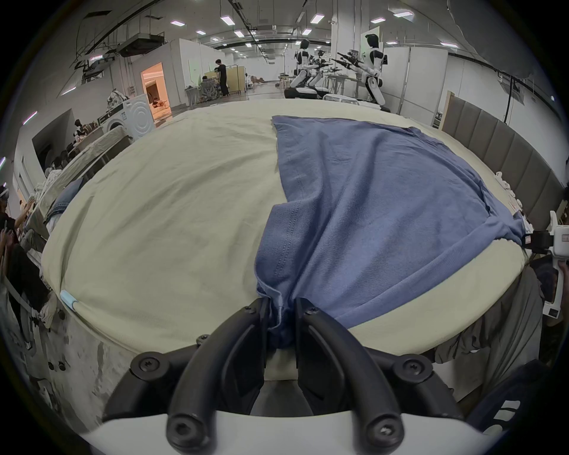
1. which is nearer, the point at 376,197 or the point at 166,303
the point at 166,303
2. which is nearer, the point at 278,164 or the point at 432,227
the point at 432,227
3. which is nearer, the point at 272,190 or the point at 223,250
the point at 223,250
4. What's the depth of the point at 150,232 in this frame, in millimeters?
about 150 millimetres
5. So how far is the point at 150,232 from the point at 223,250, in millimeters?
about 98 millimetres
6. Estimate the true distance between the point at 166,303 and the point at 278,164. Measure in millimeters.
about 212 millimetres
